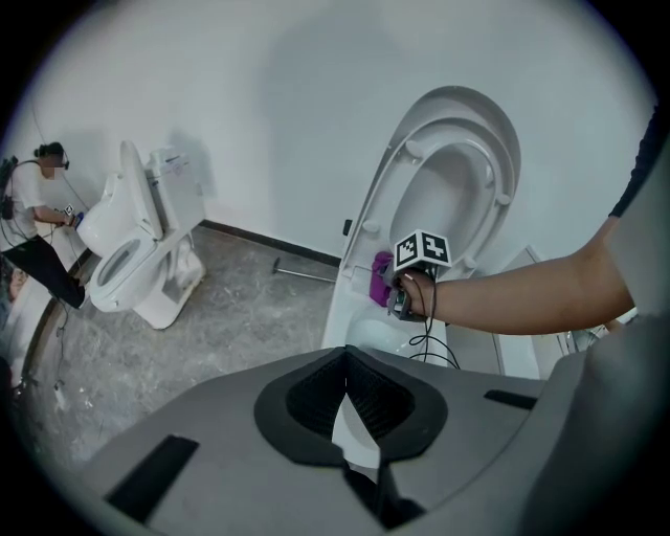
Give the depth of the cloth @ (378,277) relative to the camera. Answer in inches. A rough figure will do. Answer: 16
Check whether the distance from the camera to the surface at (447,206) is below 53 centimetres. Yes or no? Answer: yes
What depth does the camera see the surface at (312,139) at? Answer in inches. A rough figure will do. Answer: 24
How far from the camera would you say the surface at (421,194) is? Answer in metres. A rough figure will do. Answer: 0.37
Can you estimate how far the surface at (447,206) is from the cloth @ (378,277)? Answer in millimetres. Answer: 279
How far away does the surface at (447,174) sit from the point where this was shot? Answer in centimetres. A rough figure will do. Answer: 33
